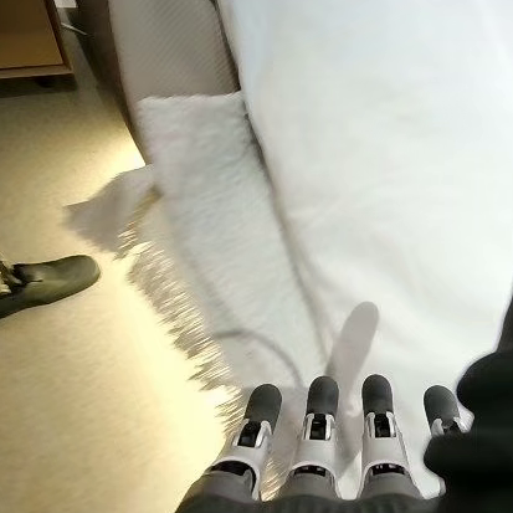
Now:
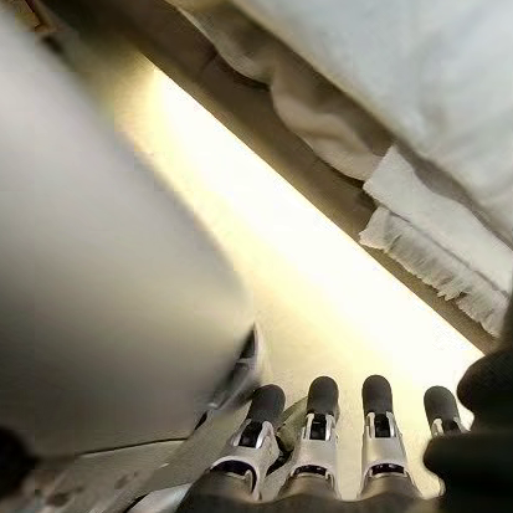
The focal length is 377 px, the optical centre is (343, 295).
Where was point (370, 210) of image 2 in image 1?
hidden
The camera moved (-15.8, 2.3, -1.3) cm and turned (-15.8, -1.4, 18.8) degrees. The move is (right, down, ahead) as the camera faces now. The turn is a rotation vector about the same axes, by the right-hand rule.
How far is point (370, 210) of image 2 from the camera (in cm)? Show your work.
Match in image 1: hidden, so can't triangulate
Depth: about 41.5 cm
